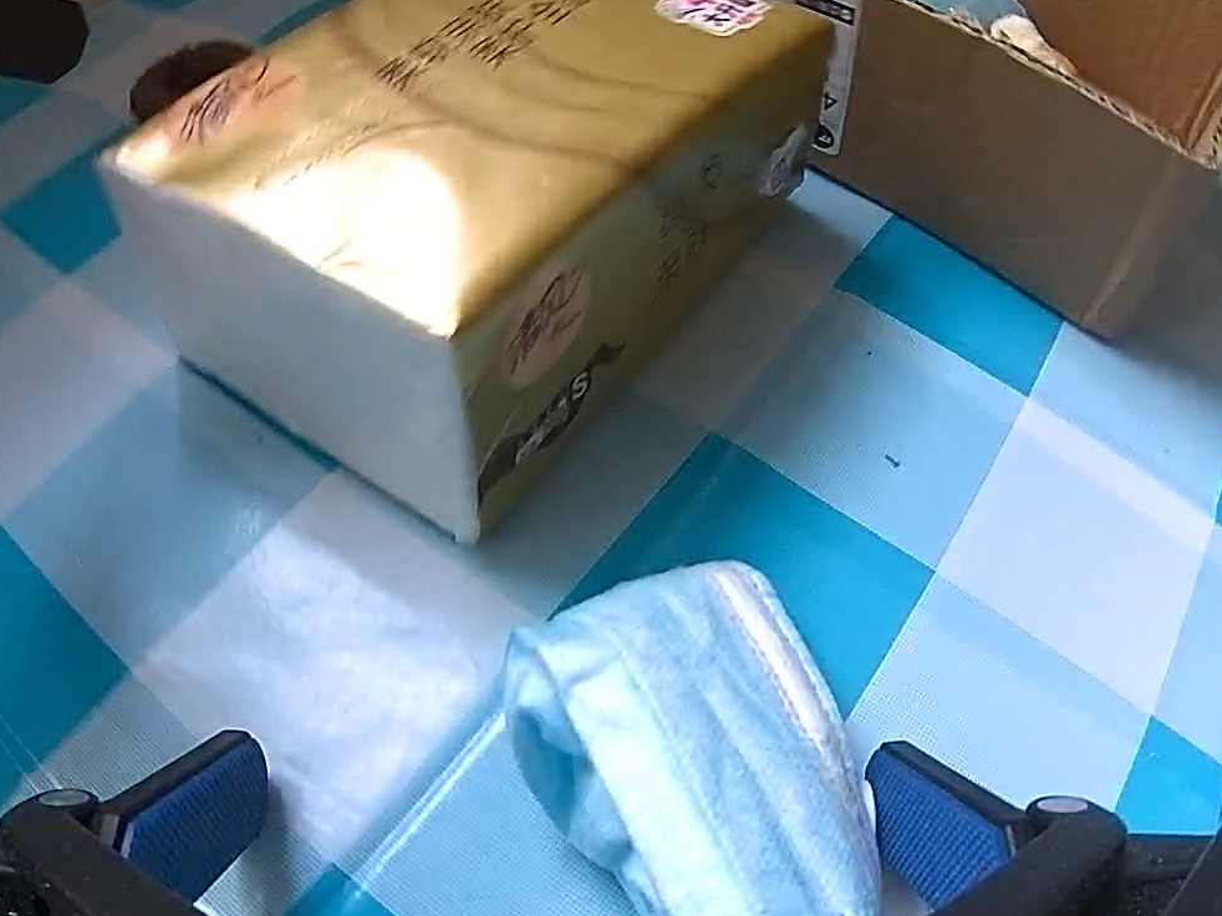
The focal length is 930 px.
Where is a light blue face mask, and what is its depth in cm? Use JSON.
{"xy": [672, 719], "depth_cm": 11.8}
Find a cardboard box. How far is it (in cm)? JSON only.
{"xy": [1059, 179], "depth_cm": 18.5}
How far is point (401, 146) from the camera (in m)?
0.148
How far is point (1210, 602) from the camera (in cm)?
17.1
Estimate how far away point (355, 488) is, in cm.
18.5
